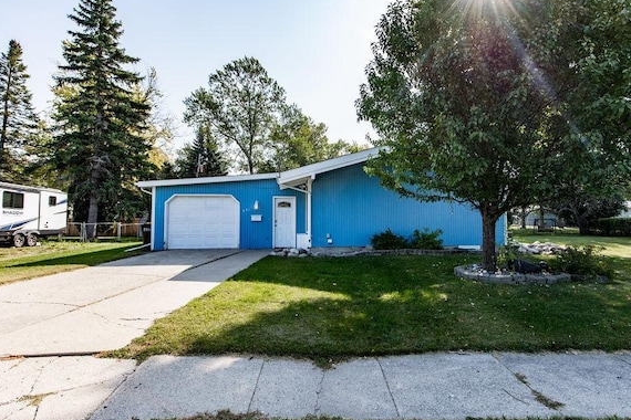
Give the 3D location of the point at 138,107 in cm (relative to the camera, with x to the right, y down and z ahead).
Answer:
(-1040, -608, 1961)

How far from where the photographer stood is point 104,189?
1853 centimetres

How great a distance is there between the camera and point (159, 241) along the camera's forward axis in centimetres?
1185

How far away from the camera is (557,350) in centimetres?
321

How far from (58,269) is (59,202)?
36.6ft

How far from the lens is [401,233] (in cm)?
1099

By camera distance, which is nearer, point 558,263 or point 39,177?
point 558,263

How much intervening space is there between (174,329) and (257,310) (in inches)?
41.0

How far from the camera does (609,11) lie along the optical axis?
4.89 metres

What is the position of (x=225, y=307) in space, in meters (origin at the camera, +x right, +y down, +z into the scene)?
(-1.22, 1.33, 4.51)

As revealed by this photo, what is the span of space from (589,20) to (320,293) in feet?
20.6

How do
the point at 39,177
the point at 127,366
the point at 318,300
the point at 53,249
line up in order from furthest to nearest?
the point at 39,177 → the point at 53,249 → the point at 318,300 → the point at 127,366

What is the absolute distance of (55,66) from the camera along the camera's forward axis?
20408mm

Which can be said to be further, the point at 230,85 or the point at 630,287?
the point at 230,85

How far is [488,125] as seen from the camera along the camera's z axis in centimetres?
513

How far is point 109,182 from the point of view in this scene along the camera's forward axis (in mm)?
18672

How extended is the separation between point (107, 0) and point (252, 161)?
1379 centimetres

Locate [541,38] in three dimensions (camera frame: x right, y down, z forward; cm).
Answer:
(353, -268, 483)

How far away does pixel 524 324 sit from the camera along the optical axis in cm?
386

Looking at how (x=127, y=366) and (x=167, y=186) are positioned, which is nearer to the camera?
(x=127, y=366)

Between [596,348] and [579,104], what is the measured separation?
11.7ft

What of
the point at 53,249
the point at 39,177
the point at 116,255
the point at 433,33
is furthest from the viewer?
the point at 39,177

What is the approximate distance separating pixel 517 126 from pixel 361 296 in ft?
13.0
